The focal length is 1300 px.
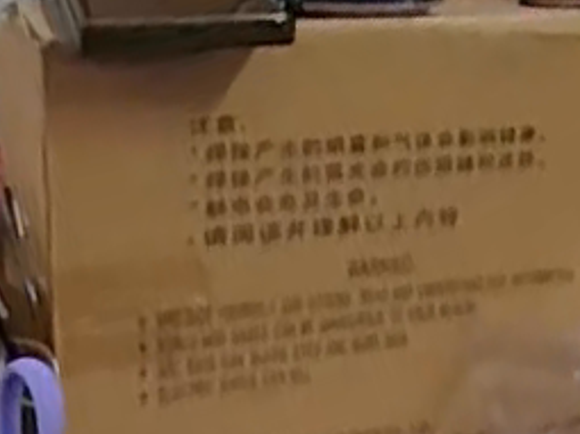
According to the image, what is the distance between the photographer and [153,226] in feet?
1.718

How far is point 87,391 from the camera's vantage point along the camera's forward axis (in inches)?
21.35

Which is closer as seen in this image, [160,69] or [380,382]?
[160,69]

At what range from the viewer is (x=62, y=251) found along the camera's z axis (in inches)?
20.38

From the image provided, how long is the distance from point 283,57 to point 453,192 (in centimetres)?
10.4

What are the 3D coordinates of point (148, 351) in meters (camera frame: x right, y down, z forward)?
(-0.056, 0.054, 0.542)

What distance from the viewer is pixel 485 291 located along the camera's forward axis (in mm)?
584

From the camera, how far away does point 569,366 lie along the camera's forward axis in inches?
23.81

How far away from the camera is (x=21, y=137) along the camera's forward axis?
659 millimetres

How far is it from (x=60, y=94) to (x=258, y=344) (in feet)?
0.454

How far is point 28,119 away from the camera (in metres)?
0.647

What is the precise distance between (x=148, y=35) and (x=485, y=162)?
165 mm

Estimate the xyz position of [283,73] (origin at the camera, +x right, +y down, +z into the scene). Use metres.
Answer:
(-0.002, -0.057, 0.519)

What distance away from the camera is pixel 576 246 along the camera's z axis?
1.931ft

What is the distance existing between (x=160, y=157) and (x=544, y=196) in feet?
0.580

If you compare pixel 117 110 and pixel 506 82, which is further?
pixel 506 82

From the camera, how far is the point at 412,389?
1.939ft

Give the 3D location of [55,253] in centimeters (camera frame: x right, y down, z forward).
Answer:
(-8.9, 1.4, 51.8)

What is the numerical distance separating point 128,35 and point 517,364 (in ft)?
0.799

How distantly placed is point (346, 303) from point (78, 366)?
0.374ft

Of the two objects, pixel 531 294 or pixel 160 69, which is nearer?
pixel 160 69
